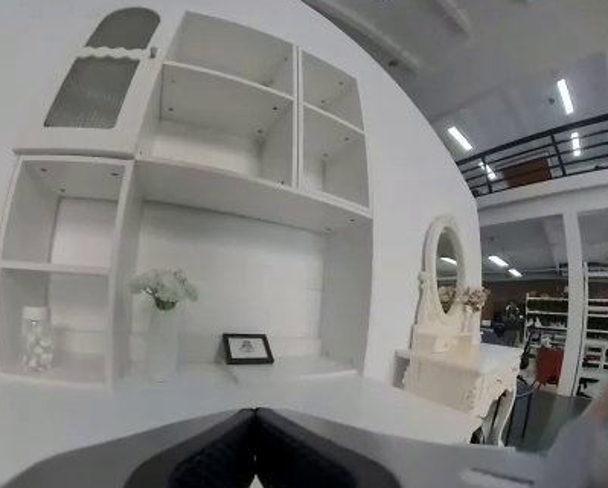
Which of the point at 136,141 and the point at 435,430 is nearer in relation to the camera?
the point at 435,430

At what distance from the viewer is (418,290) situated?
1312 millimetres

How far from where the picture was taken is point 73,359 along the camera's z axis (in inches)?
14.19

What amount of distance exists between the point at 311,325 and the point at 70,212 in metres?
0.921

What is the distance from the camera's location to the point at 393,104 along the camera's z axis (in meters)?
1.559

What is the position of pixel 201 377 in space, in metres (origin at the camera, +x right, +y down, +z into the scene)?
(-0.254, 0.335, 0.477)

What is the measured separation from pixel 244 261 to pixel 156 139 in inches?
20.43

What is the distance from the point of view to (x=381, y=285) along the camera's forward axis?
1117mm

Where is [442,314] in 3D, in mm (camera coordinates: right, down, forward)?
(890, 403, 1345)

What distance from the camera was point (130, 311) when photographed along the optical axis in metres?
0.488

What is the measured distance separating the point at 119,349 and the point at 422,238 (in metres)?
1.571

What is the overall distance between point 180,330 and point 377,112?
157.4 cm

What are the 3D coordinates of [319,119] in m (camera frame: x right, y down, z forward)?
(0.060, -0.420, 0.776)

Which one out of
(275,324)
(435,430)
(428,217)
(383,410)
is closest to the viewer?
(435,430)

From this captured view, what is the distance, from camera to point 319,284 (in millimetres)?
913

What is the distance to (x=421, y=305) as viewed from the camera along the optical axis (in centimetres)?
128.2

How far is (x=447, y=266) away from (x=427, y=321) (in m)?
0.535

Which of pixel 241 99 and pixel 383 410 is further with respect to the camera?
pixel 241 99

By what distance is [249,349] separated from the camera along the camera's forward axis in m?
0.641

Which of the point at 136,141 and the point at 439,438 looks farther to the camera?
the point at 136,141

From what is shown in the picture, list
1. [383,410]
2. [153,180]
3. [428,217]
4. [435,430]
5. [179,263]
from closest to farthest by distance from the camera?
[435,430]
[383,410]
[153,180]
[179,263]
[428,217]

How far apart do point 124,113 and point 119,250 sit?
31.7 cm

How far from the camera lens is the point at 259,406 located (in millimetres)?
372
